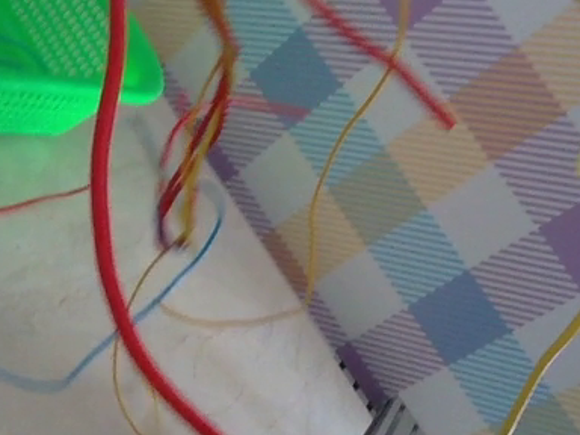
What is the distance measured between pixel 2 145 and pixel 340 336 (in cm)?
46.5

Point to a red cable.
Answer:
(195, 419)

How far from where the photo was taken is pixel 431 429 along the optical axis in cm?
72.8

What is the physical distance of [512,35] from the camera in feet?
2.12

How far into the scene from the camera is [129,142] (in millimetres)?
597

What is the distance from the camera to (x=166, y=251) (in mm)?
538

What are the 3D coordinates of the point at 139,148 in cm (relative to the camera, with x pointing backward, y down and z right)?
(-60.7, -6.8, -15.2)

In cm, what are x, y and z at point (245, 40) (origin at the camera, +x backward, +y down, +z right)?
(-76.2, -21.9, -5.6)

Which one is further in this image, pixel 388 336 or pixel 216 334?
pixel 388 336

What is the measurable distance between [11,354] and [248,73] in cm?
50.4

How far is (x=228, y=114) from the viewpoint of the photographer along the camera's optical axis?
2.560 ft

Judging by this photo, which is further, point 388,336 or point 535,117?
point 388,336

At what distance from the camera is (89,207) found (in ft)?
1.61

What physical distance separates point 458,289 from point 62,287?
0.46 metres

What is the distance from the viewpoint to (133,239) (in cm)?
51.3

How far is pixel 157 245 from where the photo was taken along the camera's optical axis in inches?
20.96

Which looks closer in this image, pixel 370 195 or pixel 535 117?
pixel 535 117

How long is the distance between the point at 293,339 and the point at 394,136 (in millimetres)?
265
